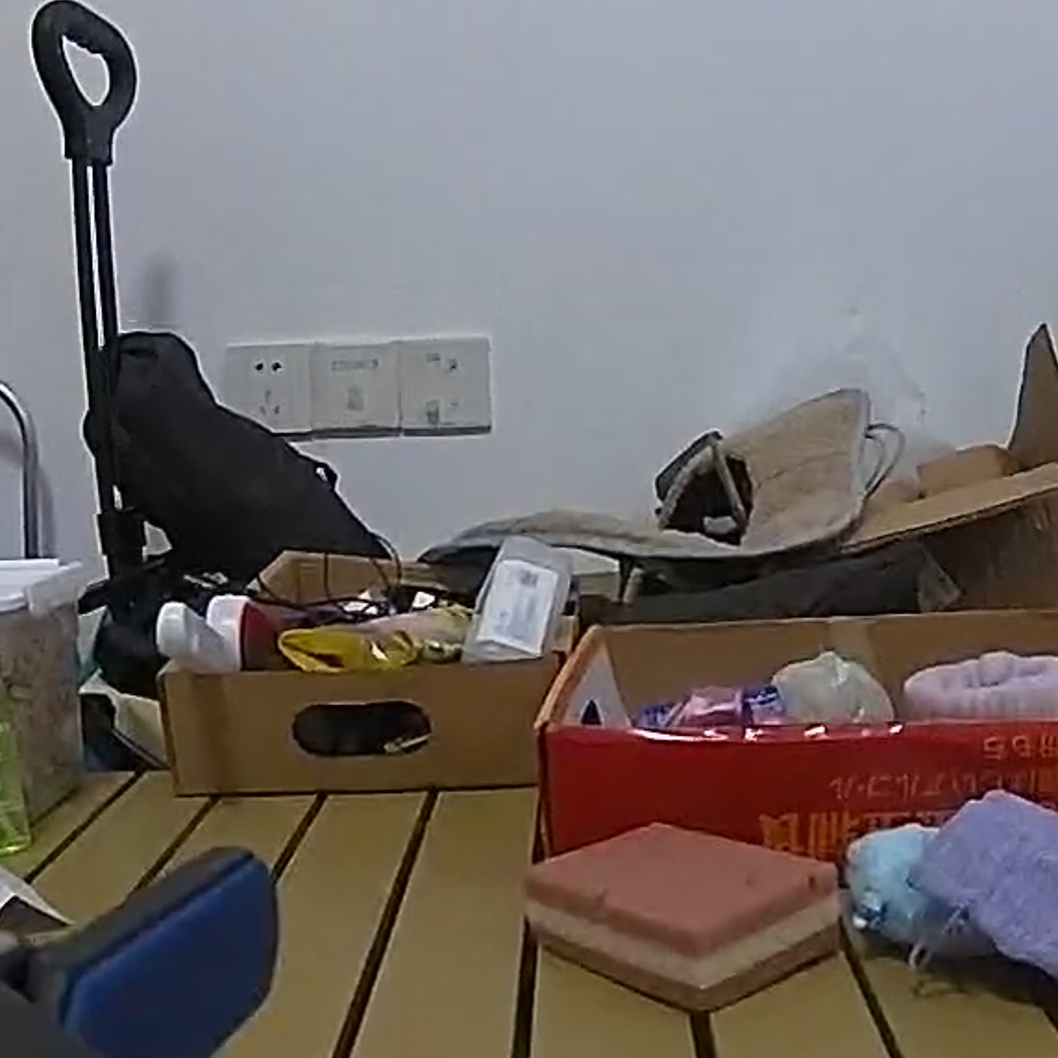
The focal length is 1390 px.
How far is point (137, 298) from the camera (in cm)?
124.3
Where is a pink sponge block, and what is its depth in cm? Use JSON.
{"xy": [692, 918], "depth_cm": 44.7}
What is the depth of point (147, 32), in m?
1.211
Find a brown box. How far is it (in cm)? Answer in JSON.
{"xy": [1001, 516], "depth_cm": 94.2}
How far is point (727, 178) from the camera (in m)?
1.278
